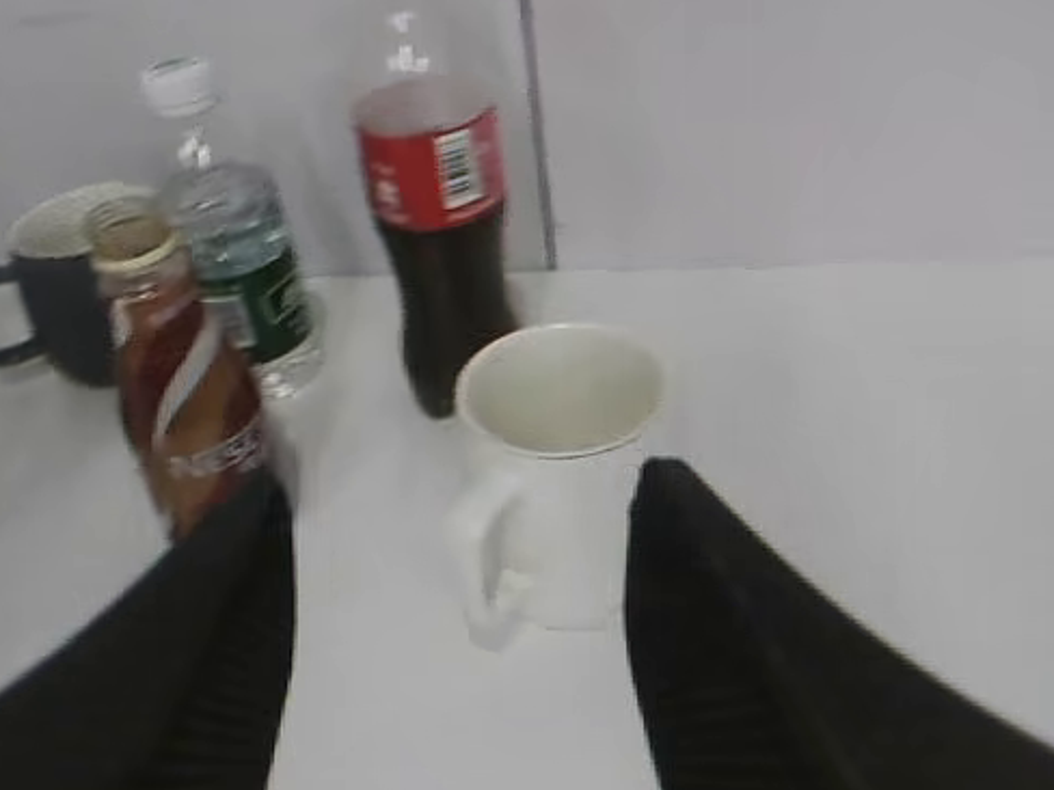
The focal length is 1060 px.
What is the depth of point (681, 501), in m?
0.107
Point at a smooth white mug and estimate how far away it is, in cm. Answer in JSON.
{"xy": [556, 473], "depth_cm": 36.4}
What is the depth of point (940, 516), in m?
0.422
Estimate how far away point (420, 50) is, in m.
0.448
